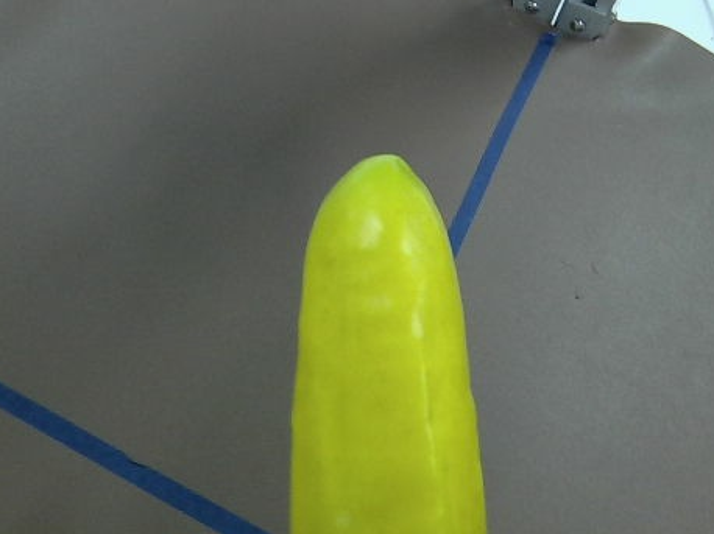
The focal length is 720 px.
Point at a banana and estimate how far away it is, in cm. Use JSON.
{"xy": [387, 469], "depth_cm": 13.6}
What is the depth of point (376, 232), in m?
0.17
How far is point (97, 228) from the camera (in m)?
0.40
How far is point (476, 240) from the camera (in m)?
0.41
